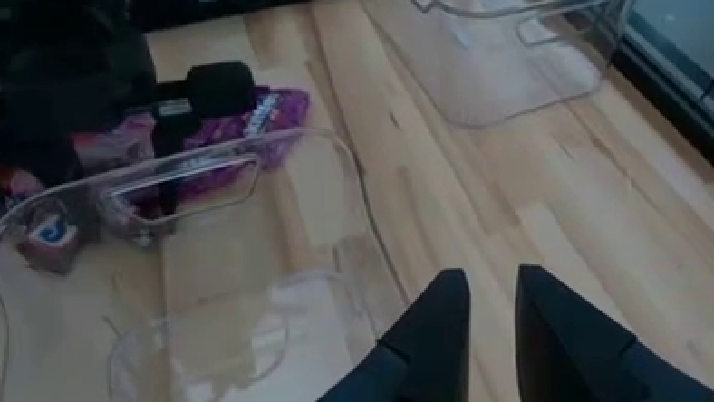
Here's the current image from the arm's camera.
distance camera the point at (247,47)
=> 21.6 in.
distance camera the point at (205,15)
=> 23.1 in.
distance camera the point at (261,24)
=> 22.7 in.
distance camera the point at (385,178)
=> 16.7 in.
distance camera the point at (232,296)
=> 14.6 in.
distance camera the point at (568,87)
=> 18.0 in.
